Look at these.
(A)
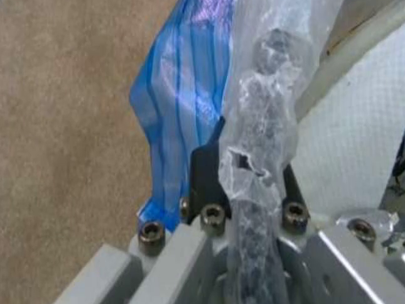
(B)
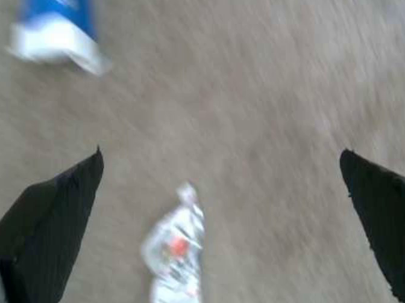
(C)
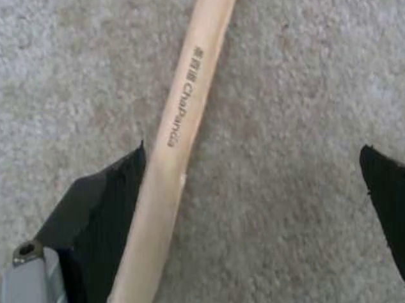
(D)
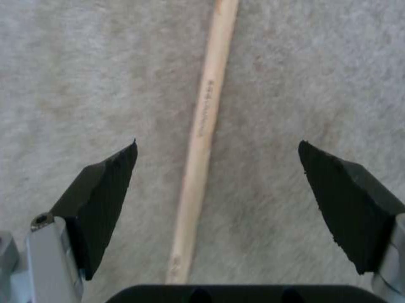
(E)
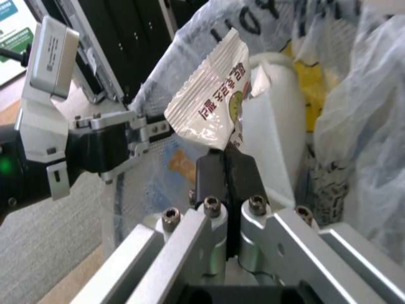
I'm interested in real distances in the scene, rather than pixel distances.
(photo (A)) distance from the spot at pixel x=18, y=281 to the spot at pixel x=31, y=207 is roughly 7.4 centimeters
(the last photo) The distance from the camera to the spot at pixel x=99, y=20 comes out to 106.0 centimeters.
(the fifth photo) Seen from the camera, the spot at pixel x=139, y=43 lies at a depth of 118.4 centimeters.
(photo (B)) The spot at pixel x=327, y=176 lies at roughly 30.3 centimeters from the camera.
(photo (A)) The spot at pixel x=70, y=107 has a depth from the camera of 48.1 centimeters.
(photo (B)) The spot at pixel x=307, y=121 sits 30.6 centimeters from the camera.
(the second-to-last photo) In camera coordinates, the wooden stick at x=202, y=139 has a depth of 16.3 centimeters.
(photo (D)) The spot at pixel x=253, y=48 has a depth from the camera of 16.8 centimeters.
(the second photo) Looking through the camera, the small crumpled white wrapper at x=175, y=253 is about 28.4 centimeters away.
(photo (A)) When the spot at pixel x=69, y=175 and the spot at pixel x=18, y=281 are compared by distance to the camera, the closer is the spot at pixel x=18, y=281.
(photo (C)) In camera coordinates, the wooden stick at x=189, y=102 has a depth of 13.4 centimeters.
